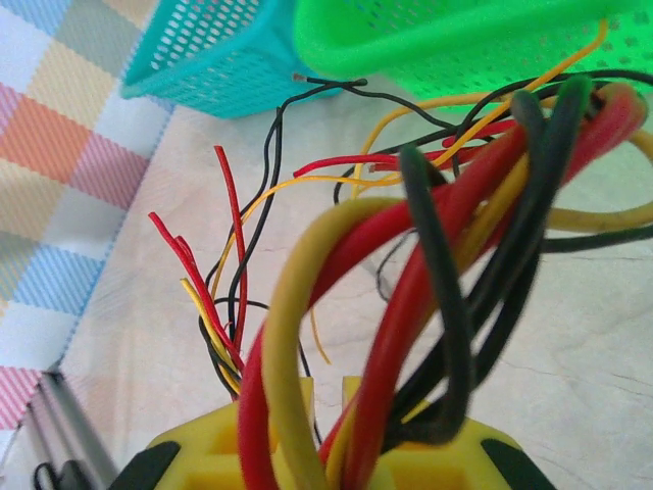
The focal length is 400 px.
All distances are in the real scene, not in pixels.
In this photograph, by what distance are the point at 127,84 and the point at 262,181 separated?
186mm

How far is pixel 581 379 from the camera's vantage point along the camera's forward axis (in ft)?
0.530

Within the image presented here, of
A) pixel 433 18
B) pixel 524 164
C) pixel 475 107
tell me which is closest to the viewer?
pixel 524 164

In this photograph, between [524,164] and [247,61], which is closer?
[524,164]

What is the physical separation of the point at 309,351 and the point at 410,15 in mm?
228

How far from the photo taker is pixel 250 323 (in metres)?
0.309

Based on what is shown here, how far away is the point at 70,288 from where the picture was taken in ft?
1.928

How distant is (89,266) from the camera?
1.969 ft

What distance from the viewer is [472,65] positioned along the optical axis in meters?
0.172

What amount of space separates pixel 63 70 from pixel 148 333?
1.310ft

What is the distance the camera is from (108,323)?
0.484m

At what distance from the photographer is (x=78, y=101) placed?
562 mm

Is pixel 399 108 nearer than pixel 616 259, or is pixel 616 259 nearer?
pixel 616 259

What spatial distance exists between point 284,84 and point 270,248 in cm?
13.2

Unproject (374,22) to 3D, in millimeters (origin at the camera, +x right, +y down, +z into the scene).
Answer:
(32, -136, 242)

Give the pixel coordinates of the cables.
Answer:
[408,265]

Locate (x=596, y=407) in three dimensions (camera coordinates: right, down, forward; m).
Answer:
(0.107, 0.063, 0.155)

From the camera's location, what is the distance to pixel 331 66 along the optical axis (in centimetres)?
18.6
